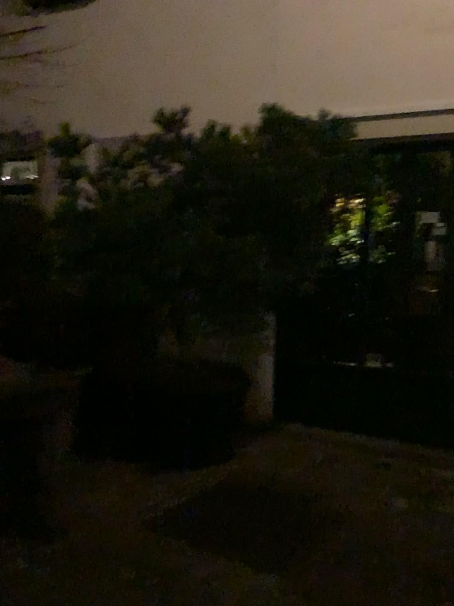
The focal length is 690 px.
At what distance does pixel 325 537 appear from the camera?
322 centimetres

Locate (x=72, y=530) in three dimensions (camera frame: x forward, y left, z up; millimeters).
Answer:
(3134, 715, -1052)

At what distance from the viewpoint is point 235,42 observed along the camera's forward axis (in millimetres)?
4768

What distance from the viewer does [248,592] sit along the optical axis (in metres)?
2.71

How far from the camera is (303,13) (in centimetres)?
452

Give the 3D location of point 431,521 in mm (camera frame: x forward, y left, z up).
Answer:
(3425, -1042, -1109)

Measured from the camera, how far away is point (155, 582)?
8.99 ft

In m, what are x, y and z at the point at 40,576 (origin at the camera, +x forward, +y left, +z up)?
(2.72, 0.75, -1.10)

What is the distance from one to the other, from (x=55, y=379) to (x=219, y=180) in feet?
4.35

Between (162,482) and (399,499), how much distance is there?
131 centimetres

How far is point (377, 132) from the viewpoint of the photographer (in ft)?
14.1

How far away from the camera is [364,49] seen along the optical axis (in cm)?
432

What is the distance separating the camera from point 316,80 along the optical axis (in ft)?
14.8

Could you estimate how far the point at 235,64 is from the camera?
4.77 m
